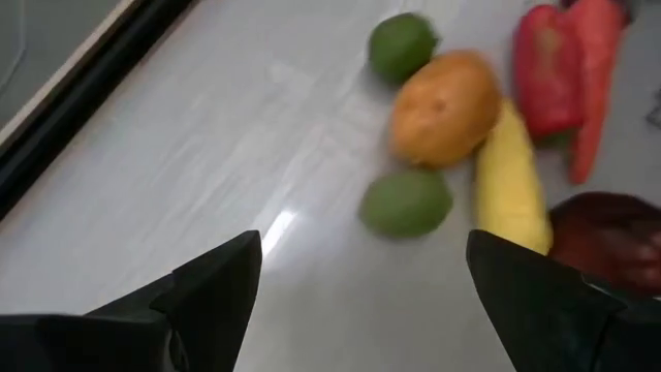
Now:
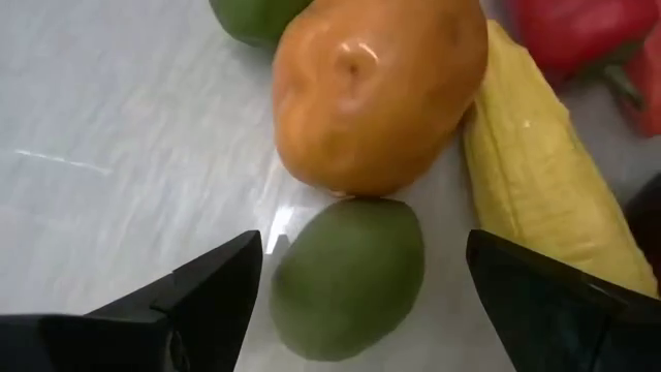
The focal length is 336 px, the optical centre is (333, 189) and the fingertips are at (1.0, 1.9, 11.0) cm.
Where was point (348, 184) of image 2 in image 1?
[423, 157]
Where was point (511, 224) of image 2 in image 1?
[490, 200]
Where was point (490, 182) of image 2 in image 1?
[484, 178]
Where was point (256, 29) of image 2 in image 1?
[389, 72]
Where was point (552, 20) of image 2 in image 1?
[536, 108]
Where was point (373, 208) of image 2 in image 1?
[426, 173]
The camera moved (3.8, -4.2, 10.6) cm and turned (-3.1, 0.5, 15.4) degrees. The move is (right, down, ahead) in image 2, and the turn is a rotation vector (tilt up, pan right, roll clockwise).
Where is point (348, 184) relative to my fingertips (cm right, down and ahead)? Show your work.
Match in image 1: (423, 157)
Lens distortion: small
Corrected for the turn = (423, 157) rotated by (3.1, -0.5, -15.4) degrees = (406, 116)
Shift in y = 116 - 184 = -68 px
Pixels from centre = 116 - 189 = -73 px
Depth = (focal length * move down - pixels from centre * move ahead) / shift = (336 * (-4.2) - (-73) * 10.6) / (-68) = (-1411.2 - (-773.8)) / (-68) = -637.4 / (-68) = 9.4 cm
Right of the camera = (x - centre x) * depth / focal length = (348 - 333) * 9.4 / 336 = 0.4 cm
Down from the camera = (y - centre y) * depth / focal length = (184 - 189) * 9.4 / 336 = -0.1 cm
From the fingertips = (right, down, depth) - fingertips = (0.4, -0.1, 9.4) - (1.0, 1.9, 11.0) = (-0.6, -2.0, -1.6) cm
Would closing now pinch that exact spot? no
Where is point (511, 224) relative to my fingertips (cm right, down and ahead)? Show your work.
Match in image 1: (490, 200)
Lens distortion: small
Corrected for the turn = (490, 200) rotated by (3.1, -0.5, -15.4) degrees = (482, 140)
Shift in y = 140 - 224 = -84 px
Pixels from centre = 140 - 189 = -49 px
Depth = (focal length * move down - pixels from centre * move ahead) / shift = (336 * (-4.2) - (-49) * 10.6) / (-84) = (-1411.2 - (-519.4)) / (-84) = -891.8 / (-84) = 10.6 cm
Right of the camera = (x - centre x) * depth / focal length = (511 - 333) * 10.6 / 336 = 5.6 cm
Down from the camera = (y - centre y) * depth / focal length = (224 - 189) * 10.6 / 336 = 1.1 cm
From the fingertips = (right, down, depth) - fingertips = (5.6, 1.1, 10.6) - (1.0, 1.9, 11.0) = (4.6, -0.8, -0.4) cm
Would closing now pinch that exact spot? maybe
